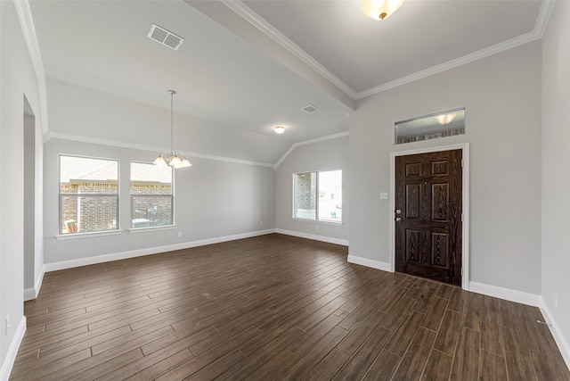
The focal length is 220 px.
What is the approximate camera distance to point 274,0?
2.14 metres

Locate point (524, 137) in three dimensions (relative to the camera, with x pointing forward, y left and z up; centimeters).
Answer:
(274, -299, 66)

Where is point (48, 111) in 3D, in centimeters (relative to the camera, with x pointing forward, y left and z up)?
(348, 376, 126)

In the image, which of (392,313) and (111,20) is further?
(392,313)

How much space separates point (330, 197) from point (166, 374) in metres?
5.39

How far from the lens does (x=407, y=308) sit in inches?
104

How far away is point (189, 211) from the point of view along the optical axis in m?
5.68

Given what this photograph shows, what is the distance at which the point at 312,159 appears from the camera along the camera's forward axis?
22.1 ft

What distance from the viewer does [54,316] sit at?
2.44 meters

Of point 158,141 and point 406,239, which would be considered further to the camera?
point 158,141

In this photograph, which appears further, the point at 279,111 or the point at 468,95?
the point at 279,111

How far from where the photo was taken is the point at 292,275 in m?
3.73

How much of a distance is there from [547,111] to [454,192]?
1.27 m

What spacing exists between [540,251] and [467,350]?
68.7 inches

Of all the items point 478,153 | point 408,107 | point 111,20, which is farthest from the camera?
point 408,107

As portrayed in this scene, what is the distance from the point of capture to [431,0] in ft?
7.06

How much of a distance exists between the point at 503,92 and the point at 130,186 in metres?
6.65

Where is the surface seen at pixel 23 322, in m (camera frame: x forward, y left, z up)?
(2.13, 2.54, -1.28)

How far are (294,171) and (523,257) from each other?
547cm

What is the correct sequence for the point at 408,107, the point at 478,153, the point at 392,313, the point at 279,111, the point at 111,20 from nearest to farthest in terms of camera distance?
the point at 111,20
the point at 392,313
the point at 478,153
the point at 408,107
the point at 279,111

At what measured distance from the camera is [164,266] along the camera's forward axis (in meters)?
4.16

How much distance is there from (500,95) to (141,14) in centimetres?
428

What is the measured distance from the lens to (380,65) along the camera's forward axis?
326cm
